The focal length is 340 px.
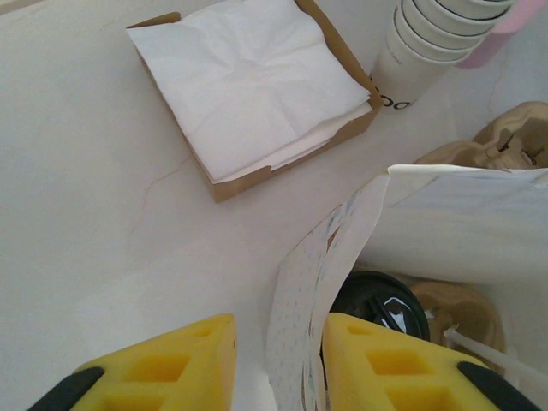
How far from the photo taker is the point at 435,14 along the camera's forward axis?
280mm

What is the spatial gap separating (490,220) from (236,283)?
0.796 ft

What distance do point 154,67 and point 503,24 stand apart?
1.310 feet

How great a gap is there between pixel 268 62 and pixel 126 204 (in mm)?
222

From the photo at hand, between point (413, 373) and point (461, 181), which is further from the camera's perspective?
point (461, 181)

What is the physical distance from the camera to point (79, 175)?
362 millimetres

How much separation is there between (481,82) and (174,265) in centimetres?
46.3

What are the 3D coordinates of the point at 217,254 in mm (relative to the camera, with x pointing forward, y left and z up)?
(352, 59, -52)

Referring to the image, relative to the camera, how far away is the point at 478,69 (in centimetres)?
46.3

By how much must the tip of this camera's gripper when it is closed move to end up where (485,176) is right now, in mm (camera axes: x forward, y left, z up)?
(25, -73, 45)

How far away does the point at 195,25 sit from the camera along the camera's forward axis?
380 mm

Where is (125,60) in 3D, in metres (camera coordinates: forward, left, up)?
(0.411, 0.183, 0.178)

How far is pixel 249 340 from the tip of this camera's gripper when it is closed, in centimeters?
25.7

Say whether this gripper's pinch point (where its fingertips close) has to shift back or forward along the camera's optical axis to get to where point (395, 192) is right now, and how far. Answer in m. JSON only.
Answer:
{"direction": "forward", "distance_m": 0.037}

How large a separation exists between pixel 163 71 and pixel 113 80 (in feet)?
0.319

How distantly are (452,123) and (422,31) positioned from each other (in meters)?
0.172

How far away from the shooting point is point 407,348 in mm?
71

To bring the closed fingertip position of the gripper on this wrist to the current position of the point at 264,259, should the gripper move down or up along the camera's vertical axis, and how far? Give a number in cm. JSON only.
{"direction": "down", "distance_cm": 2.3}

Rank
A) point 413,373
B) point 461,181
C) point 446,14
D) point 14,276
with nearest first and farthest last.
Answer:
point 413,373, point 461,181, point 446,14, point 14,276

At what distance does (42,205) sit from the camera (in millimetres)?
349

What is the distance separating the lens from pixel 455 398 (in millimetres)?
55

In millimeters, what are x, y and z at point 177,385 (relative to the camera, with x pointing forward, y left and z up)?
(58, 17, -32)

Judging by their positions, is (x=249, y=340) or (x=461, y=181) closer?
(x=461, y=181)

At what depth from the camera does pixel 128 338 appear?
31.9 cm

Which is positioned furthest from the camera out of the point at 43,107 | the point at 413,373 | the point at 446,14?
the point at 43,107

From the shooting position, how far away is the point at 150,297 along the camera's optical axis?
0.333m

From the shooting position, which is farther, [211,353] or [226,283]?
[226,283]
